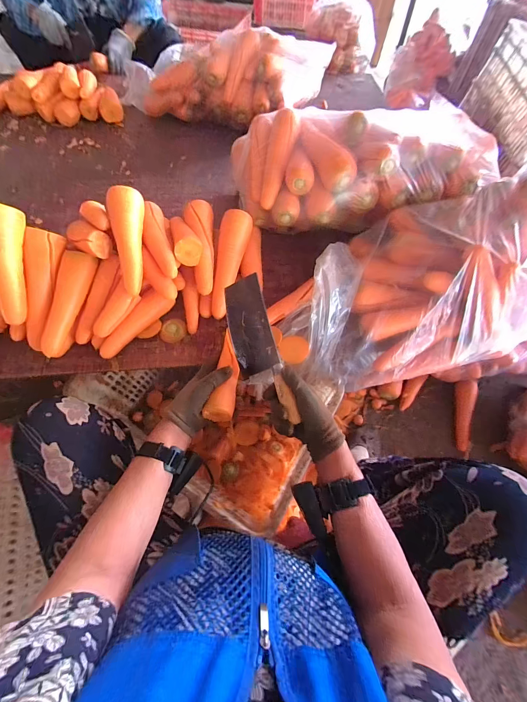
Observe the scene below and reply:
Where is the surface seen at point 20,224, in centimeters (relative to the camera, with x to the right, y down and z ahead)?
(-41.0, -21.3, 48.3)

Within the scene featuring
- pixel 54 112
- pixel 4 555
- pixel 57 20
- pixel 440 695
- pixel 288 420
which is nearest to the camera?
pixel 440 695

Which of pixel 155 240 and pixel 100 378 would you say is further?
pixel 100 378

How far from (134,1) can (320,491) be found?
5.621 feet

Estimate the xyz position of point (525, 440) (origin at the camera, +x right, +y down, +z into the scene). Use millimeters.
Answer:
(671, 229, 735)

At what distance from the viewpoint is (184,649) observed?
0.736 feet

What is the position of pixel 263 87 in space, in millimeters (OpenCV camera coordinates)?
(-1, -708, 770)

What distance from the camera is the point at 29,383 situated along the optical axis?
3.034 feet

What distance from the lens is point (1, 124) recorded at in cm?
85.6

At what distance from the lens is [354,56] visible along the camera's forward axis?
106.5 cm

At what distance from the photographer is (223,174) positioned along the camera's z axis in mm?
789

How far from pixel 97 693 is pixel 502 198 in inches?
31.14

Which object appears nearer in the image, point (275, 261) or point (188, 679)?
point (188, 679)

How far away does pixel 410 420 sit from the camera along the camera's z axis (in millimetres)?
845

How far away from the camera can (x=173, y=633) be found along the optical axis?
9.36 inches

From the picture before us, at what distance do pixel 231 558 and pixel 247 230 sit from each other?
1.806 feet

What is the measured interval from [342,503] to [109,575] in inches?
11.58

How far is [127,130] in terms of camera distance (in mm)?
863

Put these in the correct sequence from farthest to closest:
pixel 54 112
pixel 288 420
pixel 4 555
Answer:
pixel 54 112, pixel 4 555, pixel 288 420

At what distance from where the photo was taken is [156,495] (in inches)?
15.94

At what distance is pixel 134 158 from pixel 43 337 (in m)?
0.62

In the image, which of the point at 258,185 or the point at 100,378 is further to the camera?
the point at 100,378

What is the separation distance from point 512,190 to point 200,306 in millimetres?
593
